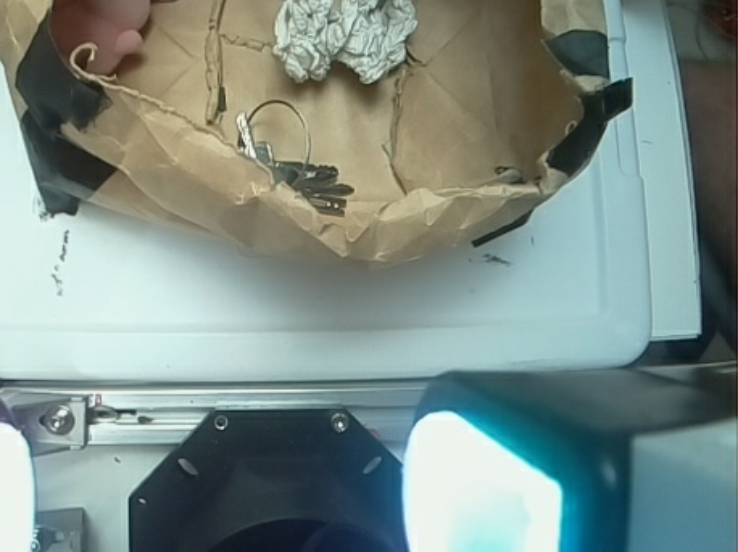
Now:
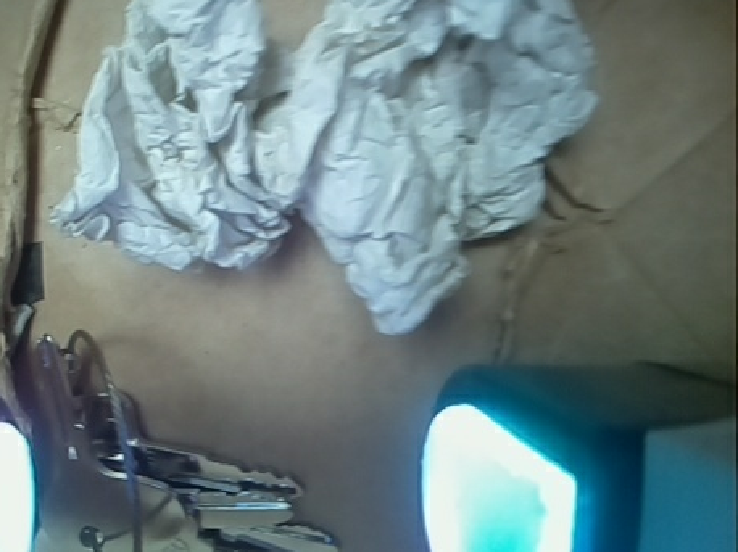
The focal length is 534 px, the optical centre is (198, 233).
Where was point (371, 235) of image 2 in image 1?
[365, 54]
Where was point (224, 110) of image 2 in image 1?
[322, 19]
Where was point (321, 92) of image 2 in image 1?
[353, 12]
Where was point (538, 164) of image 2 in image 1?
[403, 43]
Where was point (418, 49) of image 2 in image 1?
[371, 5]
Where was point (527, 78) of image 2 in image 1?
[398, 15]
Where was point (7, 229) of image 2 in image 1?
[216, 78]
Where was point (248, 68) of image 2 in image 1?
[328, 8]
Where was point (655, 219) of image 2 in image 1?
[438, 64]
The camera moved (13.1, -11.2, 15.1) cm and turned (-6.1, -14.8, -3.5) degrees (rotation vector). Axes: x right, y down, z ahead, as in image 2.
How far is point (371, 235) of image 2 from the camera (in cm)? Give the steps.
Same point in image 1: (365, 54)
Lens distortion: small
Without the rotation = (365, 54) rotated by (6.1, 14.8, 3.5) degrees = (562, -24)
Parallax in y = -24 - 235 = -259 px
Pixels from centre = -24 - 233 = -257 px
Depth = (focal length * move down - pixels from centre * move ahead) / parallax = (534 * (-11.2) - (-257) * 15.1) / (-259) = (-5980.8 - (-3880.7)) / (-259) = -2100.1 / (-259) = 8.1 cm
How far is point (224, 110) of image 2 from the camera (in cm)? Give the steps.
Same point in image 1: (322, 19)
Lens distortion: small
Without the rotation = (322, 19) rotated by (6.1, 14.8, 3.5) degrees = (510, -64)
Parallax in x = 510 - 224 = 286 px
Pixels from centre = 510 - 198 = 312 px
Depth = (focal length * move right - pixels from centre * move ahead) / parallax = (534 * 13.1 - 312 * 15.1) / 286 = (6995.4 - 4711.2) / 286 = 2284.2 / 286 = 8.0 cm
